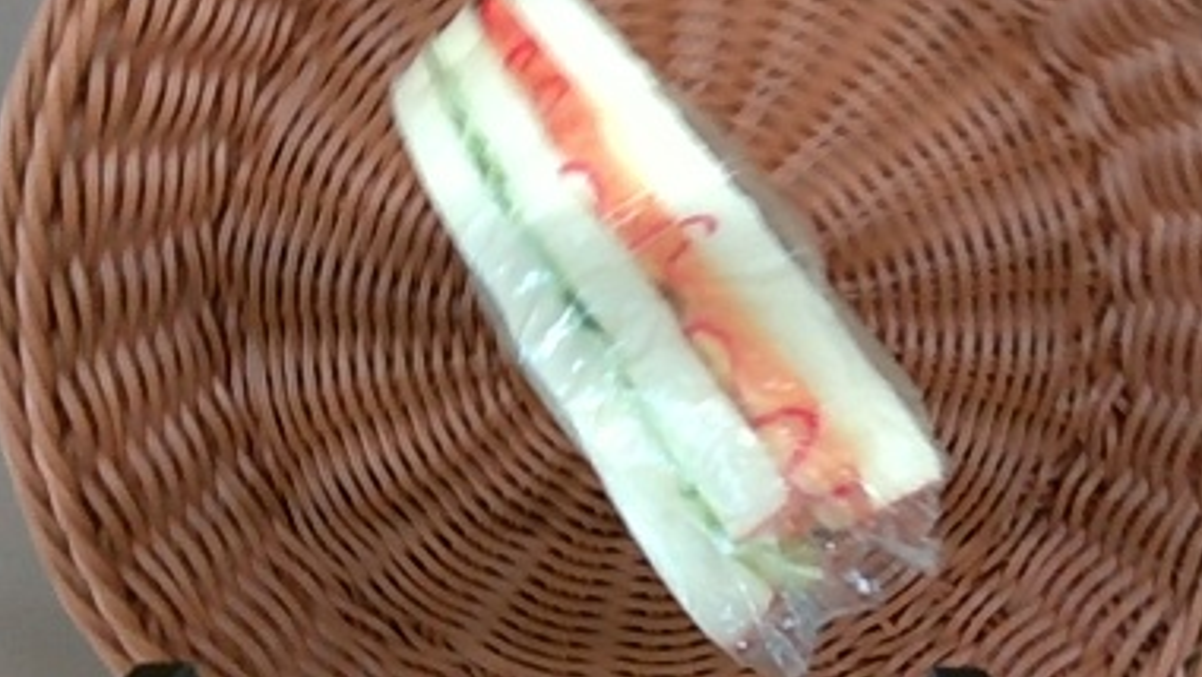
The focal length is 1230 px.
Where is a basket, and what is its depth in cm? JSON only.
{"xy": [210, 147], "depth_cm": 28.8}
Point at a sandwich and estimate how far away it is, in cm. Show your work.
Pixel: (656, 308)
Opposite edges: (543, 394), (791, 220)
Apparent size = √((791 - 543)² + (394 - 220)²) = 303 px
True size ≈ 5.4 cm
Depth = focal length × true size / apparent size = 1230 × 5.4 / 303 = 21.9 cm
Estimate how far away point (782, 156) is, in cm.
29.6
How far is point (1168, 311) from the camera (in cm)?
28.5
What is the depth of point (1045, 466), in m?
0.309
